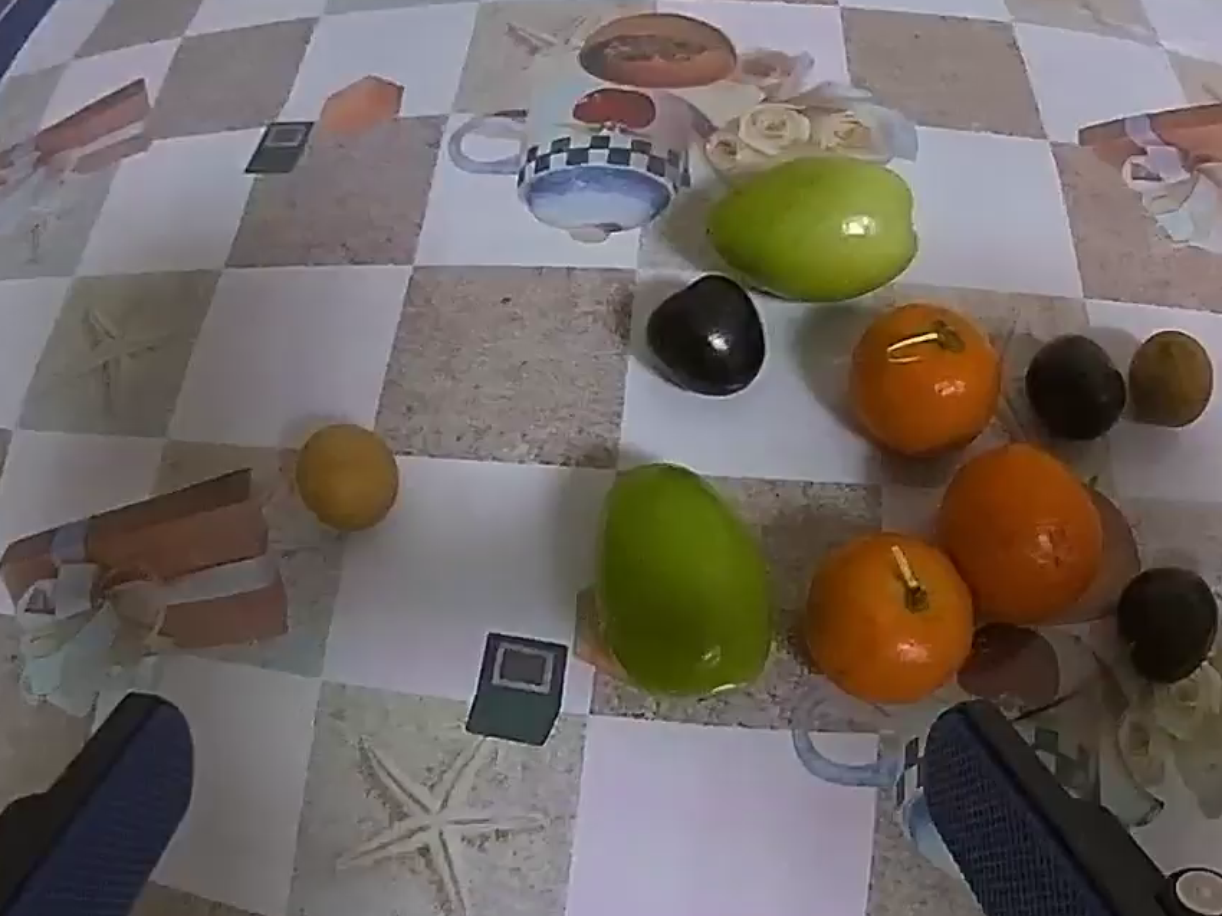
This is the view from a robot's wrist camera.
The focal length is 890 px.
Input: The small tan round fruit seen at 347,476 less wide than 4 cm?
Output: yes
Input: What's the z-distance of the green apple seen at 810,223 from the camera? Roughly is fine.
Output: I'd estimate 20 cm.
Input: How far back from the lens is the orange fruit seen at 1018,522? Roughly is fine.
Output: Depth: 16 cm.
